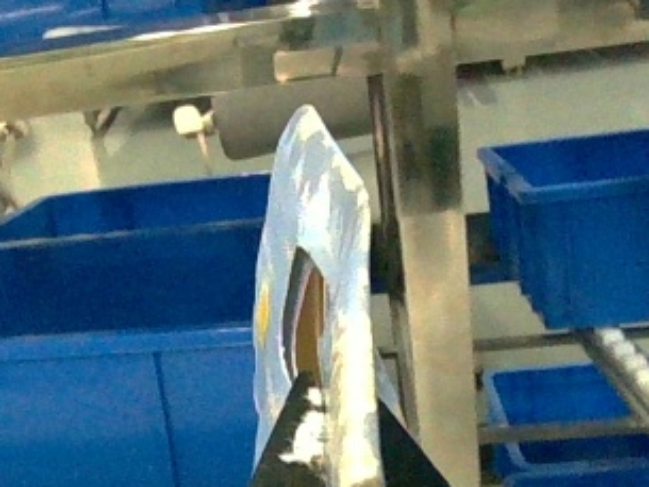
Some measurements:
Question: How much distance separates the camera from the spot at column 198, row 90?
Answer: approximately 0.469 m

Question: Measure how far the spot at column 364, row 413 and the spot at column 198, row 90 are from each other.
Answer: approximately 0.406 m

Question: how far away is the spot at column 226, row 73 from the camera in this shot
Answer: approximately 0.465 m

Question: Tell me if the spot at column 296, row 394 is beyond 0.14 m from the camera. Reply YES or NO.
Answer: NO

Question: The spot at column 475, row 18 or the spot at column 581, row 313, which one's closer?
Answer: the spot at column 475, row 18

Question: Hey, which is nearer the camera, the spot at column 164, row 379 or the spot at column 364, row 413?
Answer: the spot at column 364, row 413

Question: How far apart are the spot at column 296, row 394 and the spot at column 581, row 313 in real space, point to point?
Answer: approximately 0.984 m

